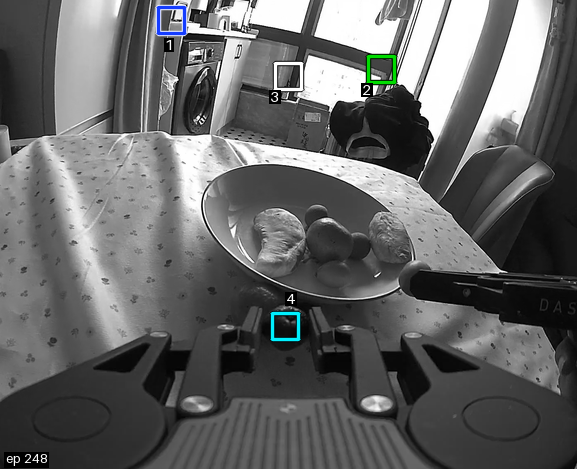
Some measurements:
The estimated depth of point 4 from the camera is 0.13 m.
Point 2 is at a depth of 2.40 m.
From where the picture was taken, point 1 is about 1.26 m away.
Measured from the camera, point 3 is 2.61 m away.
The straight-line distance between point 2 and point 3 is 0.86 m.
